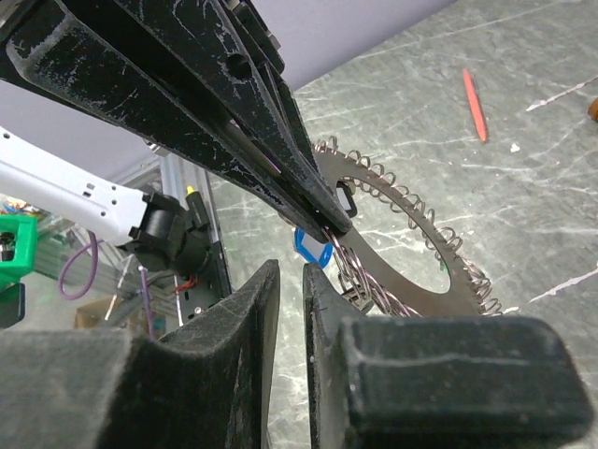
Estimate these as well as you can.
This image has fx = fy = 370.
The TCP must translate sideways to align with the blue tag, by 0.008 m to the right.
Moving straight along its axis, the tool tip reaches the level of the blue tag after 0.035 m.
